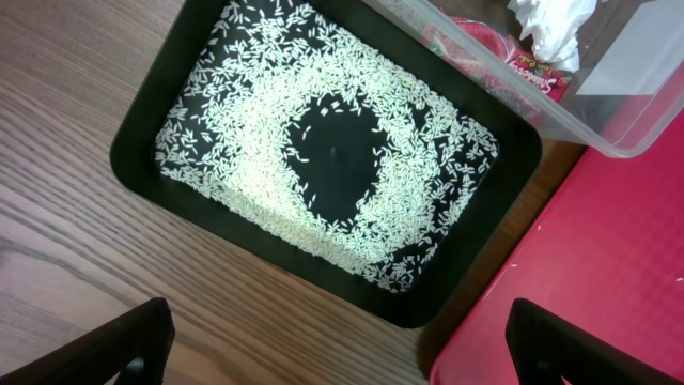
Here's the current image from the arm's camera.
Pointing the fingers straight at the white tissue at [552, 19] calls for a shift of 15.1 cm to the right and 7.6 cm up.
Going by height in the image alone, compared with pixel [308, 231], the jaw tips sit lower.
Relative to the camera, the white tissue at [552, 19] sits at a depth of 24.8 cm.
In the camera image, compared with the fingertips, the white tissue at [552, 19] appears higher.
